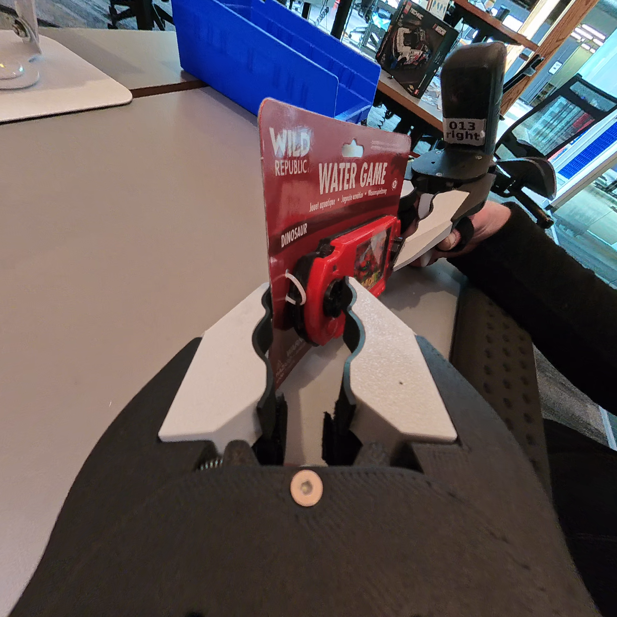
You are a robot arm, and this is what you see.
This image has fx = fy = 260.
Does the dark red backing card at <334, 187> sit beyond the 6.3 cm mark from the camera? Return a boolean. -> True
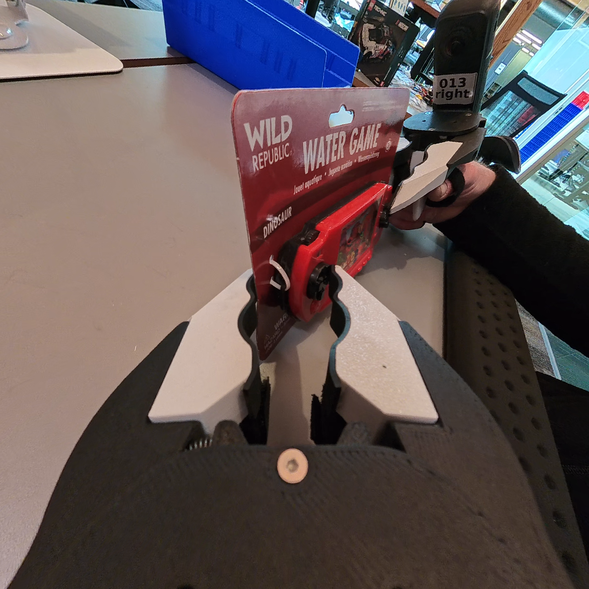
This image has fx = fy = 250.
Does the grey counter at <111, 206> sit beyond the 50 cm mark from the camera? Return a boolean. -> False
